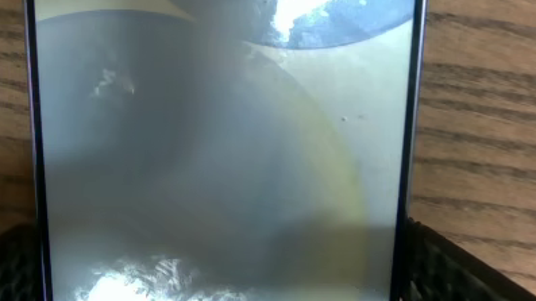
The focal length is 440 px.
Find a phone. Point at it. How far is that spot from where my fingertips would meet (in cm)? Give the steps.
Where the fingertips would meet: at (204, 250), depth ≈ 9.5 cm
Phone: at (224, 34), depth ≈ 8.4 cm
Forward = object depth - fingertip depth = 8.4 - 9.5 = -1.1 cm
Right of the fingertips ≈ 0.4 cm
Down from the fingertips ≈ -4.5 cm
Straight-line distance = sqrt(forward^2 + right^2 + down^2) = sqrt((-1.1)^2 + 0.4^2 + (-4.5)^2) = 4.6 cm
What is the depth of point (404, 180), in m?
0.091
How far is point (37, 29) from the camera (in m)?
0.085
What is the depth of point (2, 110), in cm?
9.2
